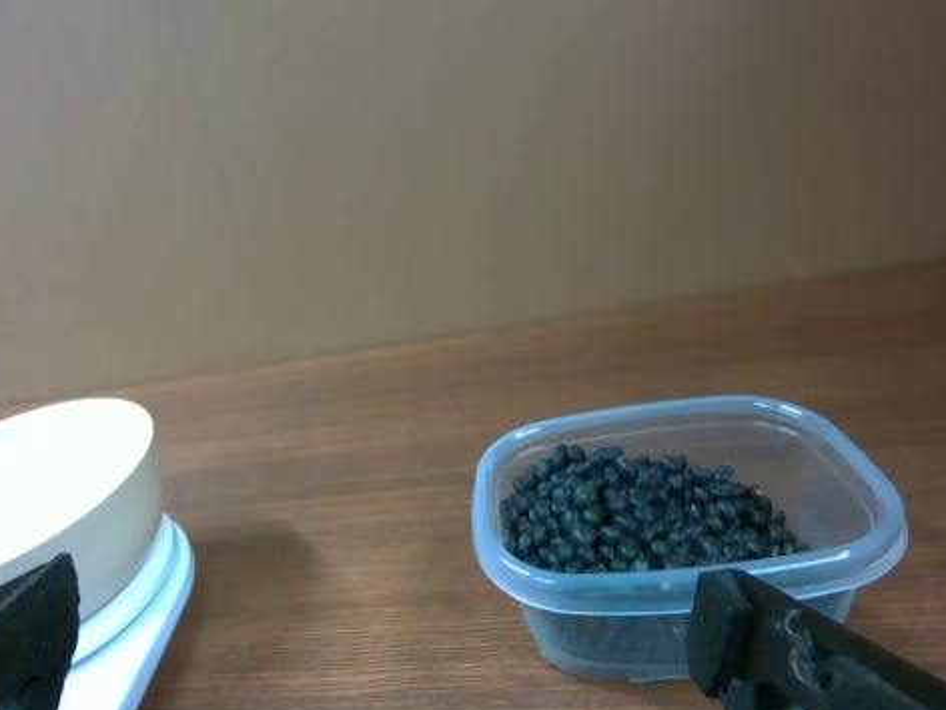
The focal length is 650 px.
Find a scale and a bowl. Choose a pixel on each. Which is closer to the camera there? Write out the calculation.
Scale: at (127, 632), depth ≈ 32.4 cm
Bowl: at (37, 490), depth ≈ 40.5 cm
Compare the depths: 32.4 < 40.5
Closer: scale
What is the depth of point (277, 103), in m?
0.556
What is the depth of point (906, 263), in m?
0.565
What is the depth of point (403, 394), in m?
0.547
